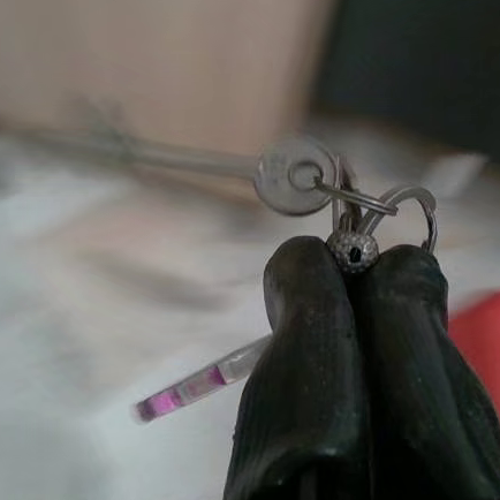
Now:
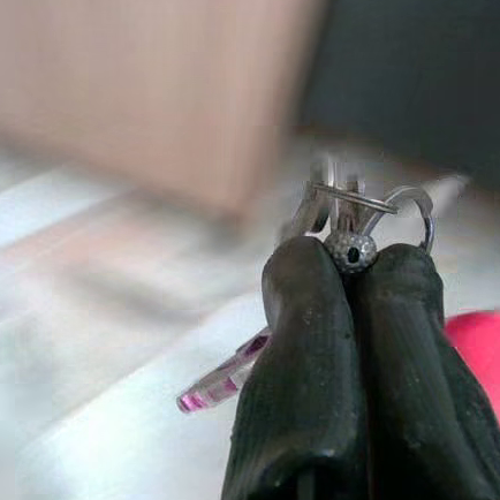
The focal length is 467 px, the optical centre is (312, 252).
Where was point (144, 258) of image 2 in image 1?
[165, 244]
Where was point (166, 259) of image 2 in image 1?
[187, 245]
